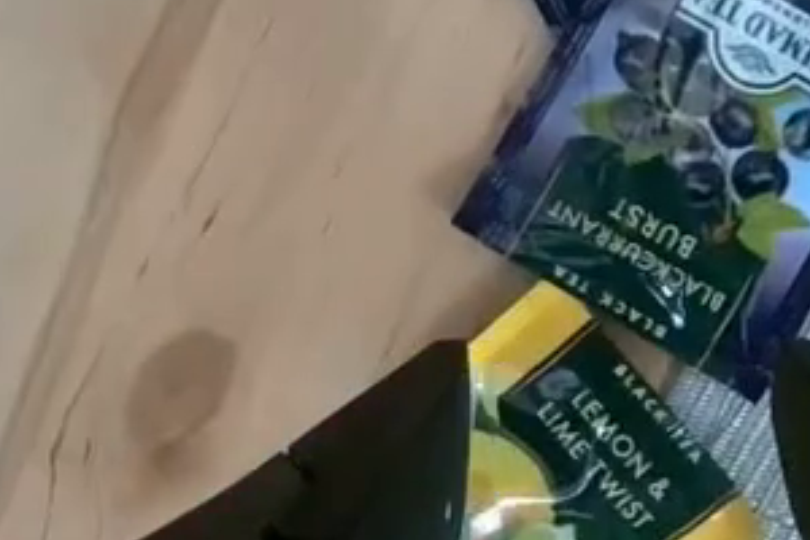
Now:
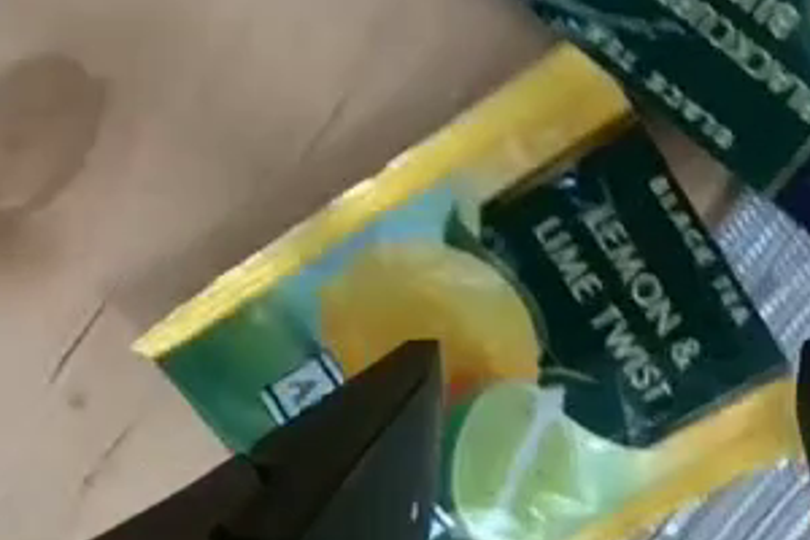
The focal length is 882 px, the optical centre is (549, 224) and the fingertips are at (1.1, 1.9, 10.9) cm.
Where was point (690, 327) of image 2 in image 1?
[660, 469]
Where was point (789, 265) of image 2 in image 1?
[727, 416]
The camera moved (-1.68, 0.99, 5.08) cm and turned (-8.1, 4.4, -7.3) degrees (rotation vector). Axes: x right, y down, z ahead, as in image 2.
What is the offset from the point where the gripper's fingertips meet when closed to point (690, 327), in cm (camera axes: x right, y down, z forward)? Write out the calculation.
In image 1: (660, 469)
Lens distortion: small
With the camera's turn undone = (660, 469) rotated by (8.1, -4.4, 7.3) degrees = (566, 346)
Shift in x = 566 - 690 = -124 px
Pixels from centre = 566 - 549 = 17 px
Depth = (focal length × move right - pixels from centre × move ahead) / shift = (882 × (-1.68) - 17 × 5.08) / (-124) = (-1481.76 - 86.36) / (-124) = -1568.12 / (-124) = 12.6 cm
Right of the camera = (x - centre x) × depth / focal length = (690 - 549) × 12.6 / 882 = 2.0 cm
Down from the camera = (y - centre y) × depth / focal length = (327 - 224) × 12.6 / 882 = 1.5 cm
Offset = (right, down, depth) - fingertips = (2.0, 1.5, 12.6) - (1.1, 1.9, 10.9) = (0.9, -0.4, 1.7) cm
Between the fingers? no
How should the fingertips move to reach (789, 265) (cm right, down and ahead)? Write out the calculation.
In image 1: (727, 416)
Lens distortion: small
With the camera's turn undone = (727, 416) rotated by (8.1, -4.4, 7.3) degrees = (637, 303)
Shift in x = 637 - 789 = -152 px
Pixels from centre = 637 - 549 = 88 px
Depth = (focal length × move right - pixels from centre × move ahead) / shift = (882 × (-1.68) - 88 × 5.08) / (-152) = (-1481.76 - 447.04) / (-152) = -1928.8 / (-152) = 12.7 cm
Right of the camera = (x - centre x) × depth / focal length = (789 - 549) × 12.7 / 882 = 3.5 cm
Down from the camera = (y - centre y) × depth / focal length = (265 - 224) × 12.7 / 882 = 0.6 cm
Offset = (right, down, depth) - fingertips = (3.5, 0.6, 12.7) - (1.1, 1.9, 10.9) = (2.4, -1.3, 1.8) cm
Between the fingers? no
